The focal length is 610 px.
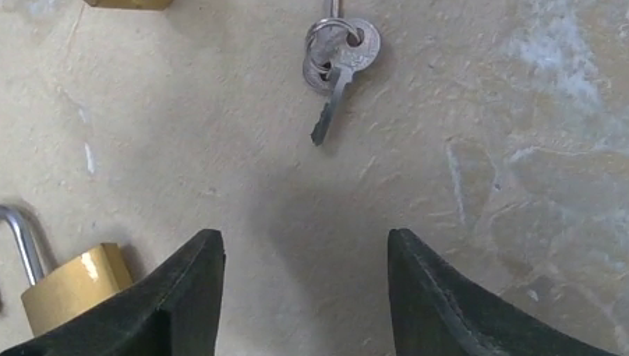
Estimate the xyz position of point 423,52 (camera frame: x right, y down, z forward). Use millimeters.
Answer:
(28, -32, 155)

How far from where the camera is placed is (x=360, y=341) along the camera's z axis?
0.157 m

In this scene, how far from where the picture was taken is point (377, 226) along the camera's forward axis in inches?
6.18

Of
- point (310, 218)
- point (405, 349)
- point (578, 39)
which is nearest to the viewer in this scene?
point (405, 349)

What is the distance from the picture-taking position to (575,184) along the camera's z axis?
141 millimetres

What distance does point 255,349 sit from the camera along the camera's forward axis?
0.168 m

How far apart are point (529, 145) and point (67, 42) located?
146 mm

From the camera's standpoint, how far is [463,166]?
5.89 inches

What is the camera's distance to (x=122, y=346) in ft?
0.254

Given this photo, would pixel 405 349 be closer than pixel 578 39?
Yes

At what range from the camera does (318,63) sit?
0.163m

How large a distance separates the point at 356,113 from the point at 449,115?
0.024m

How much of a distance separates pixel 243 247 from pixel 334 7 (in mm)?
70

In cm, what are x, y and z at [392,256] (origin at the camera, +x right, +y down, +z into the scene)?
(1.8, 1.8, 13.9)

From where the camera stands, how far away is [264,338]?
16.7 centimetres

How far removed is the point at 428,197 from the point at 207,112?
0.069 meters

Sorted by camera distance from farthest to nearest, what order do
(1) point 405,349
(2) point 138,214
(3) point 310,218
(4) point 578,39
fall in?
(2) point 138,214 > (3) point 310,218 > (4) point 578,39 > (1) point 405,349

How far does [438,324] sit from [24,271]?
0.159 m

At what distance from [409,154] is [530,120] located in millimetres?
30

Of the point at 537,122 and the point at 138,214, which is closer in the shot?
the point at 537,122

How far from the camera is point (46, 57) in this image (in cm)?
20.0

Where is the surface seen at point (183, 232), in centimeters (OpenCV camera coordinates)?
(-3.8, 1.6, 17.8)
